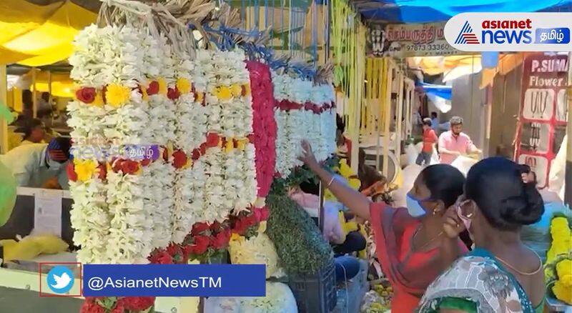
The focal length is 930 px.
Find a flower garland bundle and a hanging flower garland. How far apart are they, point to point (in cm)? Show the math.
Flower garland bundle: at (108, 130), depth ≈ 301.7 cm
Hanging flower garland: at (262, 125), depth ≈ 388.2 cm
Difference in the image plane ≈ 48.2 cm
Depth difference = 388.2 - 301.7 = 86.5 cm
Straight-line distance = √(difference in the image plane² + depth difference²) = √(48.2² + 86.5²) = 99.0 cm
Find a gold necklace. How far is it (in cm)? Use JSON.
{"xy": [520, 271], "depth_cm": 307.3}
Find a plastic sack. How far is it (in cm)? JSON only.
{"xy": [256, 254], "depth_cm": 437.1}
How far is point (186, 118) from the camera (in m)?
3.271
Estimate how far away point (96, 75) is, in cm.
301.0
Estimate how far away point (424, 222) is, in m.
3.938
